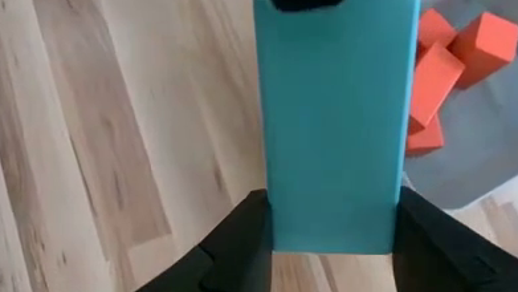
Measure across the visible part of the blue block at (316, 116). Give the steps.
Real size ≈ 2.9 cm
Endpoints: (264, 116), (407, 116)
Apparent size = 407 - 264 = 143 px
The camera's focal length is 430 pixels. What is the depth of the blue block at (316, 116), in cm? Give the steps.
Distance from the camera = focal length * real size / apparent size = 430 * 2.9 / 143 = 8.7 cm
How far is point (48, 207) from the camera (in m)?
0.275
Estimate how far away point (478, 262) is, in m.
0.067
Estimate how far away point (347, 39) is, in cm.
8.1
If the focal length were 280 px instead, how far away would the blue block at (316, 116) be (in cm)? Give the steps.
Distance from the camera = focal length * real size / apparent size = 280 * 2.9 / 143 = 5.7 cm
